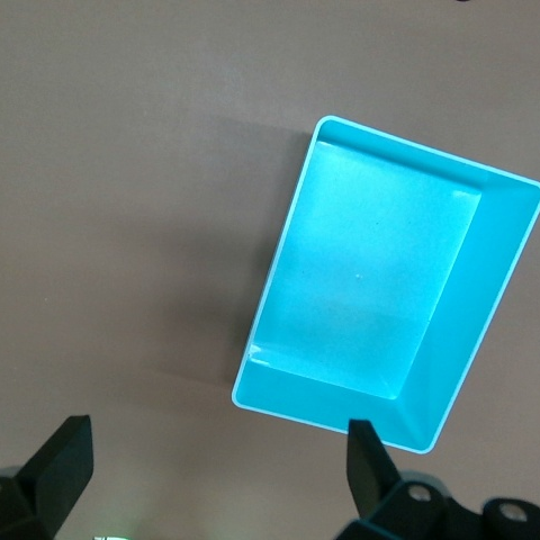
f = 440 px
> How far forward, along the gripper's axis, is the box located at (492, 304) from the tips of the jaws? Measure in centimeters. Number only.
29.8
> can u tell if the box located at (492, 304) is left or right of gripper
right
